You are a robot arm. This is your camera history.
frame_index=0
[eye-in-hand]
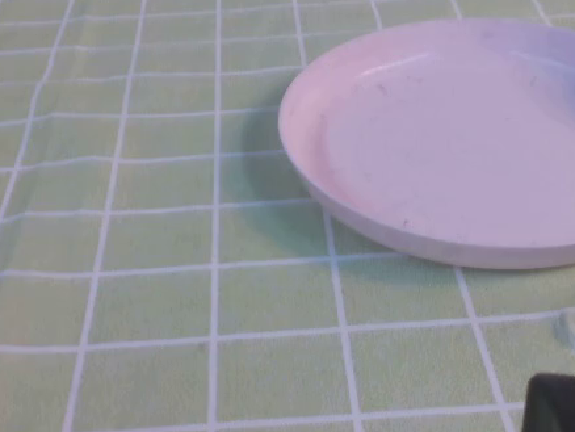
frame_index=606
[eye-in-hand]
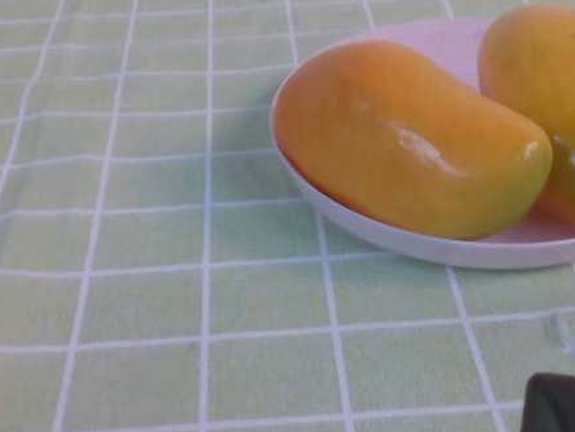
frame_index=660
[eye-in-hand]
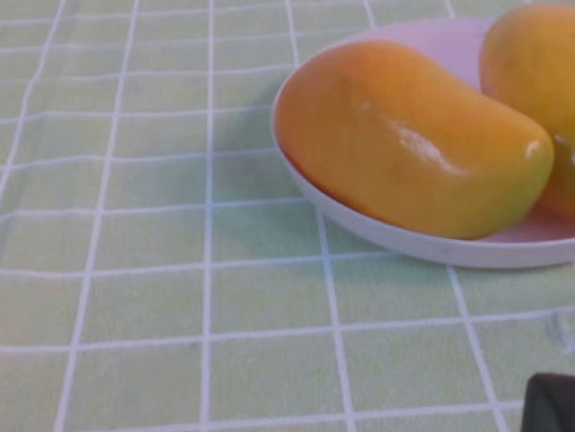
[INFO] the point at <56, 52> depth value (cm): 47.6
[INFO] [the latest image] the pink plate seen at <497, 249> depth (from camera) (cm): 29.0
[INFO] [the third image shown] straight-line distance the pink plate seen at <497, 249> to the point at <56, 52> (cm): 30.2
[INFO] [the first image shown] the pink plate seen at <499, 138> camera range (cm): 37.9
